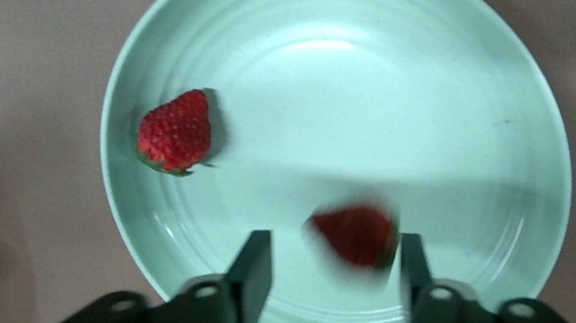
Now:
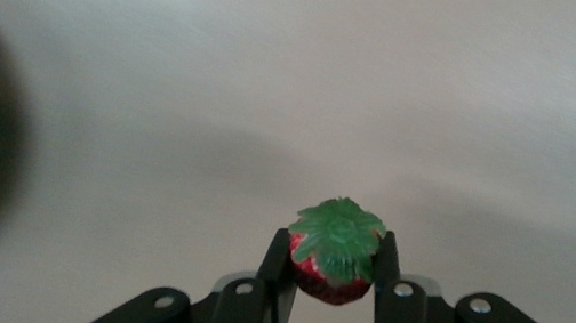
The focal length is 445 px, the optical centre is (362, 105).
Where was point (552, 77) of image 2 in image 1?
out of view
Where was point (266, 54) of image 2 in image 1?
out of view
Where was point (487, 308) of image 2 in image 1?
on the gripper
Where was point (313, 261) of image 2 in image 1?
moved
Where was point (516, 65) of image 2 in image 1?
out of view
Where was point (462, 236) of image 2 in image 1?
out of view
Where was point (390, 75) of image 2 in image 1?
out of view
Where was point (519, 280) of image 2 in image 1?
out of view
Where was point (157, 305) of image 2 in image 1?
on the gripper
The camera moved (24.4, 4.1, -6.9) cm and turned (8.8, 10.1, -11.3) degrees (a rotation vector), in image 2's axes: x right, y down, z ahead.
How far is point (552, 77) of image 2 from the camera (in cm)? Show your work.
Same point in image 1: out of view, so can't triangulate
Depth by eye ≈ 25.0 cm
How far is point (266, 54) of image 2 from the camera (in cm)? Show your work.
Same point in image 1: out of view, so can't triangulate
Depth by eye ≈ 25.4 cm
